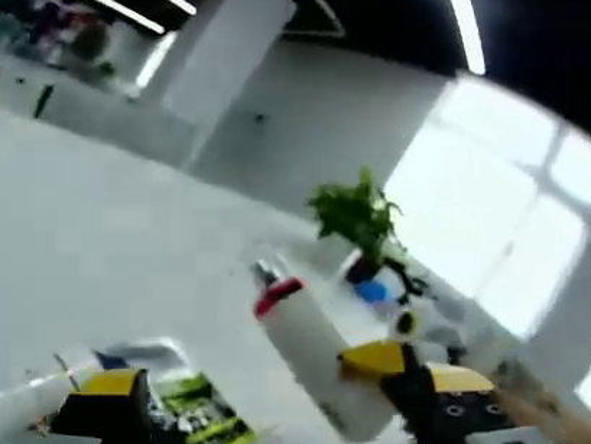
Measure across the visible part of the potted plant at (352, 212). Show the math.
Actual size: about 33.6 cm
Edge pixels: (335, 184), (383, 261)
Apparent size = sqrt((383 - 335)^2 + (261 - 184)^2) = 91 px
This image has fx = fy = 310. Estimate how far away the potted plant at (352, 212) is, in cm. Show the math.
Depth = focal length * actual size / apparent size = 310 * 33.6 / 91 = 114.5 cm
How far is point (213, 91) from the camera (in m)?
2.576
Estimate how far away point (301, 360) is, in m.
0.198
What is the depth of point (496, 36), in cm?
169.1
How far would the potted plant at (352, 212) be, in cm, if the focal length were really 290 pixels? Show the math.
Depth = focal length * actual size / apparent size = 290 * 33.6 / 91 = 107.1 cm
